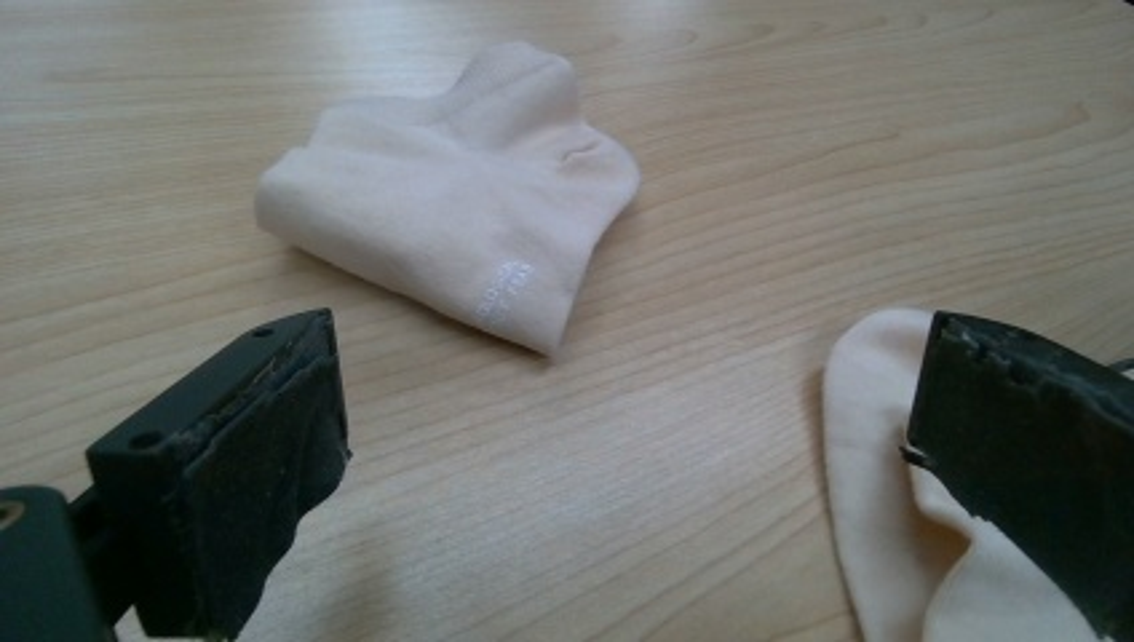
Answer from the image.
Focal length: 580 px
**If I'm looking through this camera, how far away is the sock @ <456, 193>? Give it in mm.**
I'd estimate 154 millimeters.

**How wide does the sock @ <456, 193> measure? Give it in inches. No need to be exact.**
The sock @ <456, 193>: about 3 inches.

